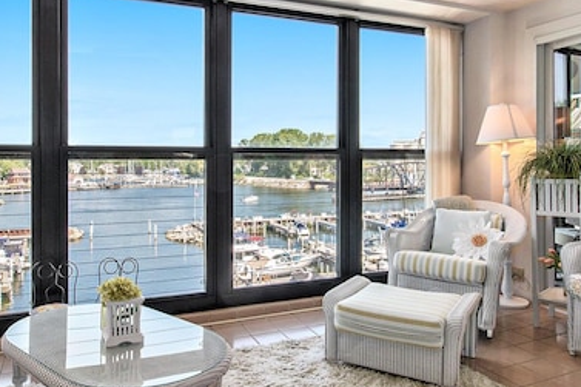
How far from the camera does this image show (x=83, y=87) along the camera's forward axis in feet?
12.1

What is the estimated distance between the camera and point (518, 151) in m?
4.62

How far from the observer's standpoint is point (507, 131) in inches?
167

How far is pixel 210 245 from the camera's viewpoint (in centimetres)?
412

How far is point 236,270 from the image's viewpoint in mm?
4218

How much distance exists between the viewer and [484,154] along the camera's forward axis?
4801mm

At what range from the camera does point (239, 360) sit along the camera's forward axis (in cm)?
320

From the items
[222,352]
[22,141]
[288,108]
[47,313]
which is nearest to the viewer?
[222,352]

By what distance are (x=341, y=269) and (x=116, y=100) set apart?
7.78 ft

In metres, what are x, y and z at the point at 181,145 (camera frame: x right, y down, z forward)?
(-0.85, -0.38, 4.01)

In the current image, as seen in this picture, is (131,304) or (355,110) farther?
(355,110)

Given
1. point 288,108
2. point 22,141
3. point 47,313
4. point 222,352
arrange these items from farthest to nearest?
point 288,108 → point 22,141 → point 47,313 → point 222,352

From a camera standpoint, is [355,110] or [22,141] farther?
[355,110]

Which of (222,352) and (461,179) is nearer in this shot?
(222,352)

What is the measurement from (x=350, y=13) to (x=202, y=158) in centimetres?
181

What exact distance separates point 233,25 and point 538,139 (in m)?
2.79

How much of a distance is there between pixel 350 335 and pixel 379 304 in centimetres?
27

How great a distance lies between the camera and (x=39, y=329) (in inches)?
92.9

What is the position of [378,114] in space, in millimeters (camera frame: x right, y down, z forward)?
(809, -730, 4759)

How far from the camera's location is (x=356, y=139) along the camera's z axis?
4.62 metres

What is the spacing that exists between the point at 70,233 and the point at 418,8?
340cm

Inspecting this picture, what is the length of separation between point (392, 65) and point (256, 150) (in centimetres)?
161

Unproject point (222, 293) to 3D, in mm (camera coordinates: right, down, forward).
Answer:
(-539, 789, 4143)
